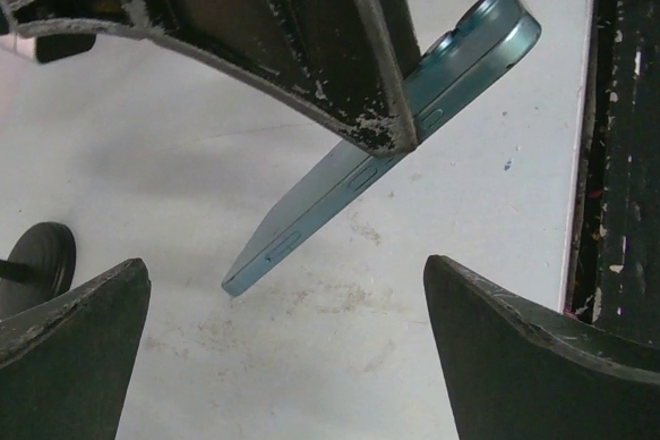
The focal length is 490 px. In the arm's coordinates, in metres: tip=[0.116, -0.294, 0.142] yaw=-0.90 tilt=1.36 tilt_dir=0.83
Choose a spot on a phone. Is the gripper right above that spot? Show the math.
Phone: at (473, 55)
Spot straight below the gripper: (431, 328)
Error right in the picture ≈ 0.067 m
Error up in the picture ≈ 0.044 m
Picture right, in the arm's axes = (cos(yaw), sin(yaw)) = (cos(-0.90), sin(-0.90)) = (0.622, -0.783)
Picture up, in the arm's axes = (-sin(yaw), cos(yaw)) = (0.783, 0.622)
Move = error right * picture right + error up * picture up = 0.067 * (0.622, -0.783) + 0.044 * (0.783, 0.622) = (0.076, -0.025) m
New position = tip + move = (0.116, -0.294) + (0.076, -0.025) = (0.192, -0.319) m
Distance to move = sqrt(0.076^2 + (-0.025)^2) = 0.080 m
Lined up (within 0.02 m)? 0.080 >= 0.02, so no
